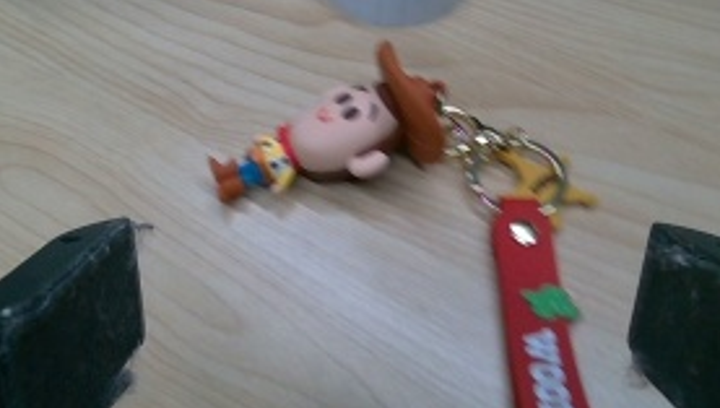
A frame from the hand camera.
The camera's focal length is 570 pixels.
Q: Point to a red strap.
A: (552, 393)
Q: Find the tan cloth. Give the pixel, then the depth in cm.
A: no tan cloth visible
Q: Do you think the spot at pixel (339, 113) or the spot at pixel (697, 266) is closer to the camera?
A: the spot at pixel (697, 266)
